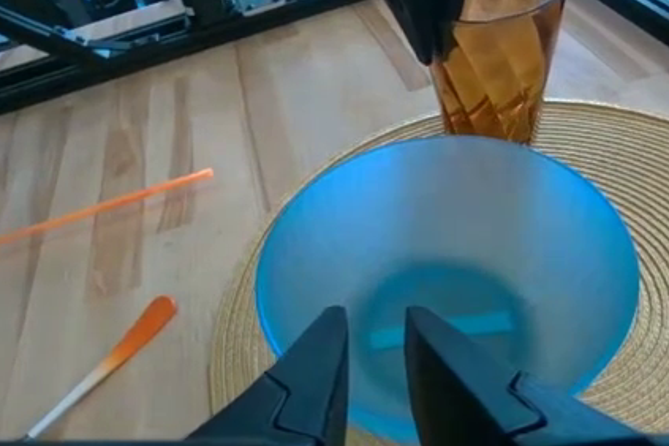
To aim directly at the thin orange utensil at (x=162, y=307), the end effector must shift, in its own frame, down.
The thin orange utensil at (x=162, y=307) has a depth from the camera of 0.34 meters.
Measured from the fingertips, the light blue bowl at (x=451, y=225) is 0.21 meters away.
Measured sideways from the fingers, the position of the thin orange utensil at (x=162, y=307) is 0.13 meters to the left.
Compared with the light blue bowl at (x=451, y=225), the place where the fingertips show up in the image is lower.
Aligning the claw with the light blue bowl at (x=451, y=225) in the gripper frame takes 0.06 meters to the right and 0.04 meters down.
